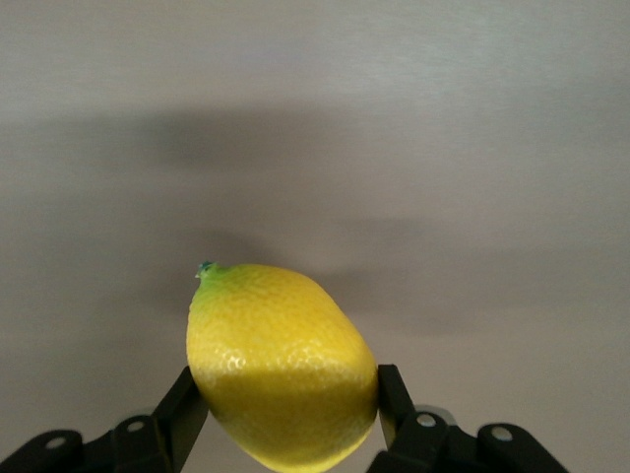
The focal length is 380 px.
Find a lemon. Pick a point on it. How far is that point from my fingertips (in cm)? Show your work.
Where the fingertips would meet: at (292, 376), depth ≈ 16.4 cm
Lemon: at (283, 369), depth ≈ 12.3 cm
Ahead = object depth − fingertip depth = 12.3 − 16.4 = -4.1 cm
Right of the fingertips ≈ 0.0 cm
Down from the fingertips ≈ -1.7 cm
Distance = √(ahead² + right² + down²) = √((-4.1)² + 0.0² + (-1.7)²) = 4.4 cm
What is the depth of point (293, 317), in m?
0.13
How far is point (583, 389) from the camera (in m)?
0.25
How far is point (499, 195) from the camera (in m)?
0.21
